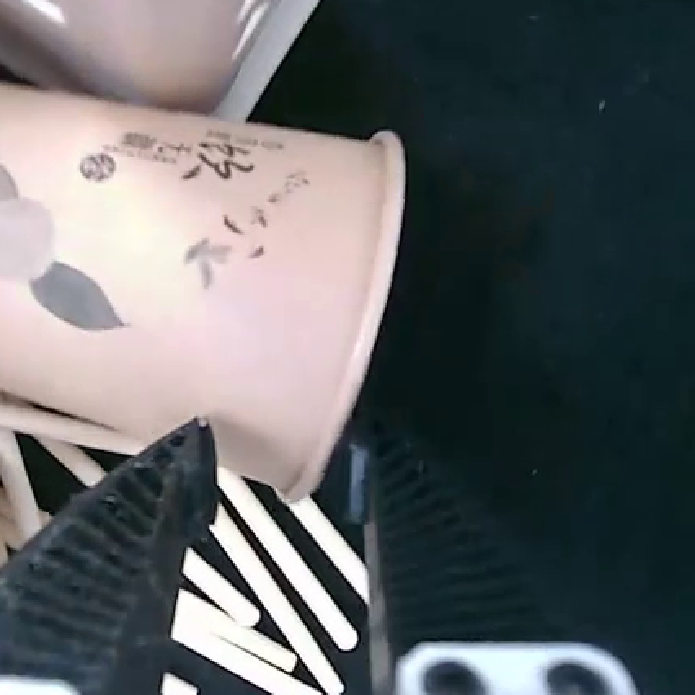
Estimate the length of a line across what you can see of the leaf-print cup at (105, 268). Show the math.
Physical size: about 6.2 cm
Edges: (66, 412), (150, 110)
Size in pixels = sqrt((150 - 66)^2 + (412 - 110)^2) = 313 px
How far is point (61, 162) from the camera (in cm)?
13.2
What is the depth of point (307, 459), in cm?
13.6
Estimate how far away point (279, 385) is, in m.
0.132
